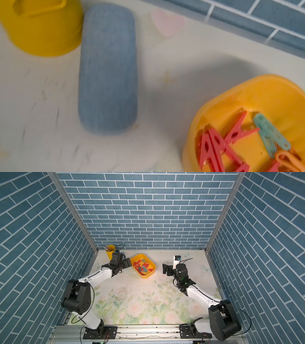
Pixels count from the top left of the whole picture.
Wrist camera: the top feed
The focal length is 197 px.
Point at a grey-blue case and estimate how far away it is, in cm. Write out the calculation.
Location: (108, 68)
Edge pixels: (106, 134), (110, 3)
Span in the image = √((110 − 106)² + (134 − 3)²) = 131 px
Actual span ≈ 15.4 cm
Distance from the camera = focal length × actual span ÷ span in the image = 197 × 15.4 ÷ 131 = 23.2 cm
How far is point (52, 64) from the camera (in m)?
0.235
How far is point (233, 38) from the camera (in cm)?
32.7
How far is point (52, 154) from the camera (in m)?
0.202
